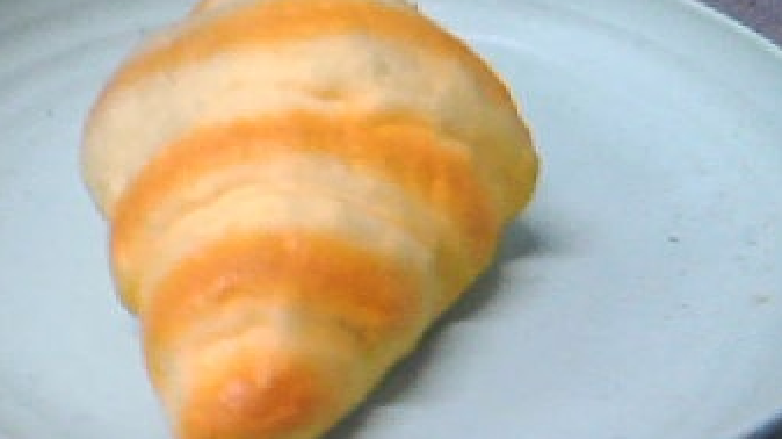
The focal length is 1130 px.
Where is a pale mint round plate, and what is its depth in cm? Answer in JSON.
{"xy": [697, 265], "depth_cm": 22.2}
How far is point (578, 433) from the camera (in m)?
0.189
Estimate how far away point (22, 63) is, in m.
0.270
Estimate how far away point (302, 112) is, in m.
0.188
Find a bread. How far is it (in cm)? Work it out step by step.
Location: (312, 163)
Edges: (141, 336), (439, 27)
Apparent size = √((439 - 141)² + (336 - 27)²) = 429 px
Real size ≈ 7.5 cm
Depth = focal length · real size / apparent size = 1130 · 7.5 / 429 = 19.8 cm
